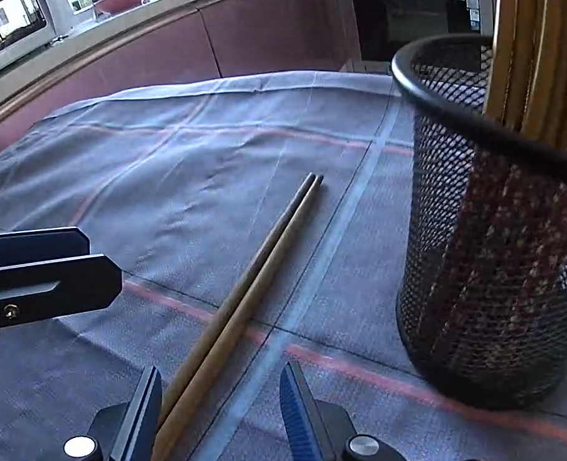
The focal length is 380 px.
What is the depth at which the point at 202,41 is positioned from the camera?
3.367ft

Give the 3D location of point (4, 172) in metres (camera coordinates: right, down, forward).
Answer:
(-0.291, -0.072, 0.324)

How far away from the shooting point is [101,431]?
0.246 feet

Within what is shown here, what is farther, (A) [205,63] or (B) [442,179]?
(A) [205,63]

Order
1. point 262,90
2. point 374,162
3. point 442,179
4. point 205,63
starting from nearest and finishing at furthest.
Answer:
point 442,179
point 374,162
point 262,90
point 205,63

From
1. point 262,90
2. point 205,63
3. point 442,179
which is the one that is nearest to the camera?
point 442,179

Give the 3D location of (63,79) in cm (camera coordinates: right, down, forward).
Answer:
(-42.7, -32.6, 64.1)

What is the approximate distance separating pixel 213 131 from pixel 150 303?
0.17m

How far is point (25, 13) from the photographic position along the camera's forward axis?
64.0 cm

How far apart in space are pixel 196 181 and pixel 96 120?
20.5 centimetres

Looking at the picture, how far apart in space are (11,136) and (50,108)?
0.343ft

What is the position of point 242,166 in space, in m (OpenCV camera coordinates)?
(-0.026, -0.042, 0.246)

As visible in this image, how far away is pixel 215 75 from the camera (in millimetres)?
1109

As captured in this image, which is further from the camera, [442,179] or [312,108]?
[312,108]

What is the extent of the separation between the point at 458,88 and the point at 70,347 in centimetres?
19.6

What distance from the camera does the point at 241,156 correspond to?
10.01 inches

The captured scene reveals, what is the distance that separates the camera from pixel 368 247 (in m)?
0.18

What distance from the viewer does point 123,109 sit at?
368mm

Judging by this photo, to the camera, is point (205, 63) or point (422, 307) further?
point (205, 63)

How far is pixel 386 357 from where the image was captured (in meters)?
0.14

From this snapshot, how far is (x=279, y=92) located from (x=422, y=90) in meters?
0.26

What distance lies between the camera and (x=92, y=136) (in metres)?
0.34

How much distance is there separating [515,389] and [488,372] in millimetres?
15
